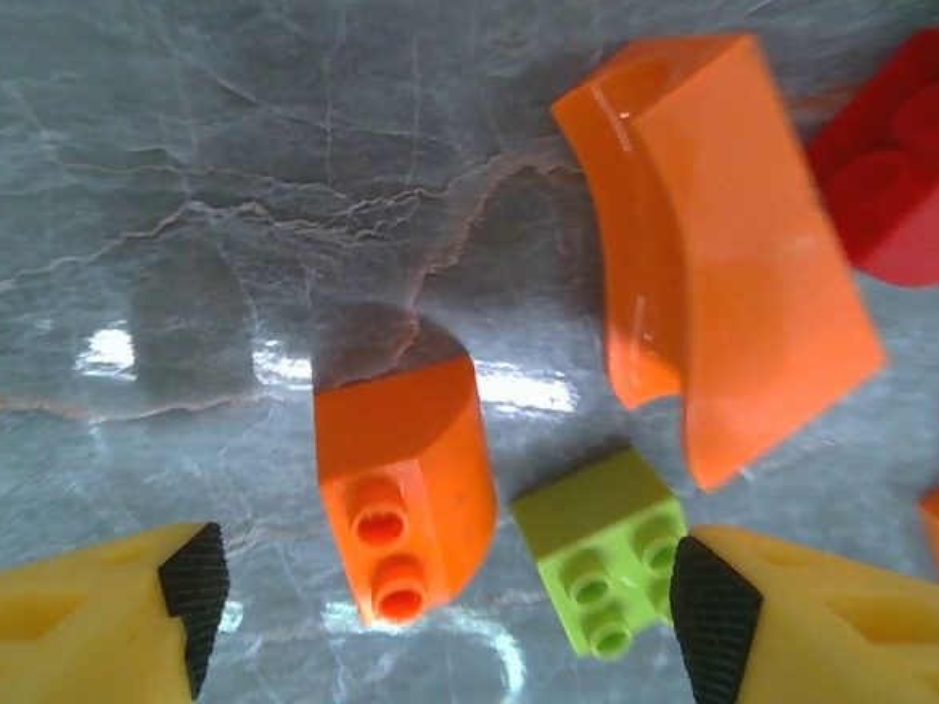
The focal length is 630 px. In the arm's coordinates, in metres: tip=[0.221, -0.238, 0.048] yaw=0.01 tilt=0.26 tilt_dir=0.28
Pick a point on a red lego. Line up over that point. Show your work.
Red lego: pixel (899, 158)
Going straight down, the gripper lands at: (434, 513)
Gap right in the image ≈ 0.082 m
Gap up in the image ≈ 0.051 m
Image right, in the arm's axes = (cos(yaw), sin(yaw)) = (cos(0.01), sin(0.01)) = (1.000, 0.010)
Image up, in the arm's axes = (-sin(yaw), cos(yaw)) = (-0.010, 1.000)
Move = gap right · image right + gap up · image up = 0.082 · (1.000, 0.010) + 0.051 · (-0.010, 1.000) = (0.081, 0.052) m
Goal = tip + move = (0.221, -0.238) + (0.081, 0.052) = (0.302, -0.186) m
Length of the move = √(0.081² + 0.052²) = 0.096 m
Lined up to begin with (within 0.02 m)? 0.096 ≥ 0.02, so no
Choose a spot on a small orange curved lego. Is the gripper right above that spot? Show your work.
Small orange curved lego: pixel (404, 487)
Going straight down, the gripper lands at: (434, 513)
Gap right in the image ≈ -0.005 m
Gap up in the image ≈ 0.006 m
Image right, in the arm's axes = (cos(yaw), sin(yaw)) = (cos(0.01), sin(0.01)) = (1.000, 0.010)
Image up, in the arm's axes = (-sin(yaw), cos(yaw)) = (-0.010, 1.000)
Move = gap right · image right + gap up · image up = -0.005 · (1.000, 0.010) + 0.006 · (-0.010, 1.000) = (-0.005, 0.006) m
Goal = tip + move = (0.221, -0.238) + (-0.005, 0.006) = (0.216, -0.232) m
Length of the move = √((-0.005)² + 0.006²) = 0.008 m
Lined up (within 0.02 m)? 0.008 < 0.02, so yes
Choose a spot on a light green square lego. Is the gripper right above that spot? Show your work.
Light green square lego: pixel (602, 548)
Going straight down, the gripper lands at: (434, 513)
Gap right in the image ≈ 0.036 m
Gap up in the image ≈ -0.023 m
Image right, in the arm's axes = (cos(yaw), sin(yaw)) = (cos(0.01), sin(0.01)) = (1.000, 0.010)
Image up, in the arm's axes = (-sin(yaw), cos(yaw)) = (-0.010, 1.000)
Move = gap right · image right + gap up · image up = 0.036 · (1.000, 0.010) + (-0.023) · (-0.010, 1.000) = (0.036, -0.023) m
Goal = tip + move = (0.221, -0.238) + (0.036, -0.023) = (0.257, -0.261) m
Length of the move = √(0.036² + (-0.023)²) = 0.043 m
Lined up (within 0.02 m)? 0.043 ≥ 0.02, so no
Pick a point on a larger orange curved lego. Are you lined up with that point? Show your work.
Larger orange curved lego: pixel (722, 254)
Going straight down, the gripper lands at: (434, 513)
Gap right in the image ≈ 0.043 m
Gap up in the image ≈ 0.041 m
Image right, in the arm's axes = (cos(yaw), sin(yaw)) = (cos(0.01), sin(0.01)) = (1.000, 0.010)
Image up, in the arm's axes = (-sin(yaw), cos(yaw)) = (-0.010, 1.000)
Move = gap right · image right + gap up · image up = 0.043 · (1.000, 0.010) + 0.041 · (-0.010, 1.000) = (0.043, 0.041) m
Goal = tip + move = (0.221, -0.238) + (0.043, 0.041) = (0.264, -0.197) m
Length of the move = √(0.043² + 0.041²) = 0.059 m
Lined up (within 0.02 m)? 0.059 ≥ 0.02, so no
